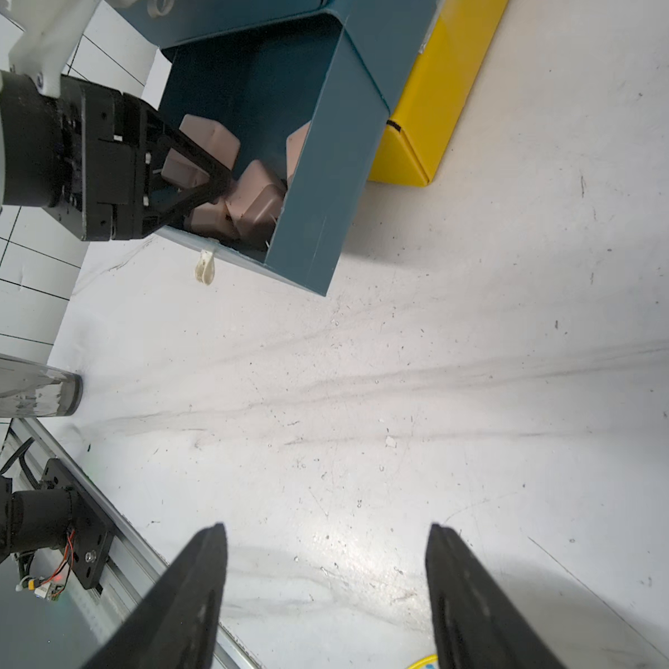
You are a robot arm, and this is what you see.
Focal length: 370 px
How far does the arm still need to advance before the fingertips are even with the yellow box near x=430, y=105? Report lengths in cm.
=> 24.0 cm
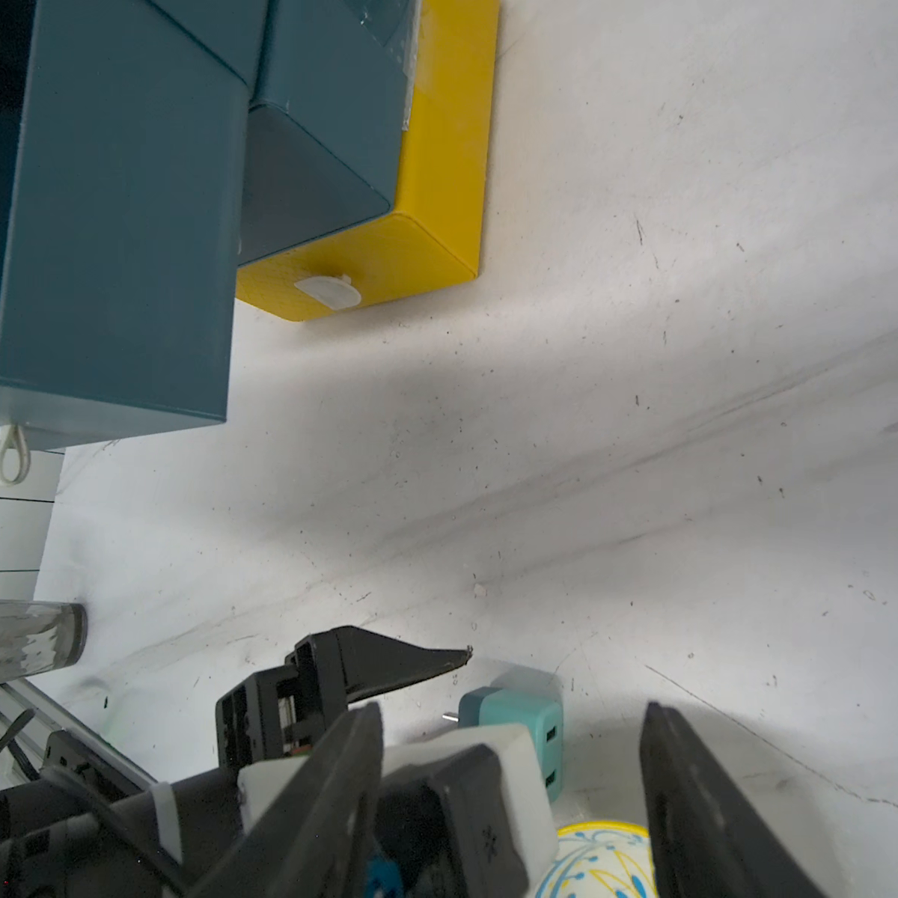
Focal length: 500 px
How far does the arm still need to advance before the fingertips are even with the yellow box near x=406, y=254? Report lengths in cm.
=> 24.3 cm
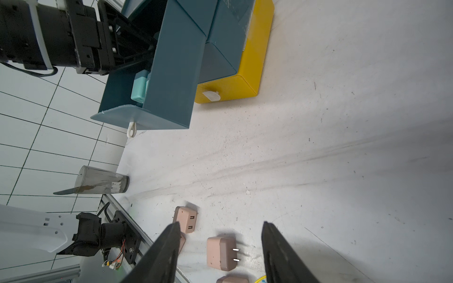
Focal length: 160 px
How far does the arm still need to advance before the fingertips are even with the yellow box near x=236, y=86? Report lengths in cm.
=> 25.4 cm
